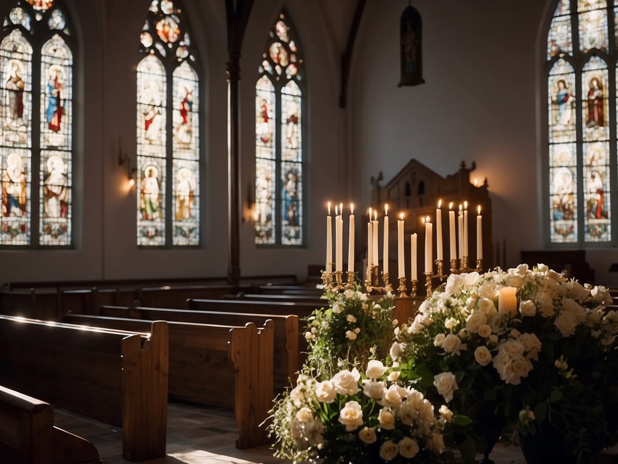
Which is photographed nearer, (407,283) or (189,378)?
(189,378)

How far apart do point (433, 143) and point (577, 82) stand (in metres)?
2.39

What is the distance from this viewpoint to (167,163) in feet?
37.8

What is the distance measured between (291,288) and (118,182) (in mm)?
3235

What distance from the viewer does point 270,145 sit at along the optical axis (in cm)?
1267

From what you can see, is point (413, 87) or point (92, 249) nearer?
point (92, 249)

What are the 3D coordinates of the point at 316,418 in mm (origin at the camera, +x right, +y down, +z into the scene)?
(18, 434, 1707)

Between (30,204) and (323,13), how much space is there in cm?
613

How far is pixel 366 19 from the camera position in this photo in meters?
13.3

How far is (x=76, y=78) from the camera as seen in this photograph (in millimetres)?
10646

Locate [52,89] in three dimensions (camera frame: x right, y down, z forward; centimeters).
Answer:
(-366, -203, 1045)

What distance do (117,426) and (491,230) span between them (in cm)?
775

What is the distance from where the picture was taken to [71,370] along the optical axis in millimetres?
4788

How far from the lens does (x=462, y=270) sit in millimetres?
3348

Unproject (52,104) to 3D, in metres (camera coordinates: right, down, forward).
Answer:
(-3.65, -1.81, 10.43)

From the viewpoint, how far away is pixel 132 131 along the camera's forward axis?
1095 centimetres

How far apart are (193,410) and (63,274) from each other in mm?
5305

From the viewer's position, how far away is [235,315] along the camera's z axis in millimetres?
5664

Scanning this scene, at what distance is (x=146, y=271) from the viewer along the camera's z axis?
11.0 metres

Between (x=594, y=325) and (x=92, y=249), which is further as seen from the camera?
(x=92, y=249)

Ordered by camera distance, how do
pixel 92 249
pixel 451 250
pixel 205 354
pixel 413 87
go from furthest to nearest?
pixel 413 87, pixel 92 249, pixel 205 354, pixel 451 250

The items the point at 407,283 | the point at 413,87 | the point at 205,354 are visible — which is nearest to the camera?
the point at 205,354

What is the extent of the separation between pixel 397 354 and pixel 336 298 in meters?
1.82
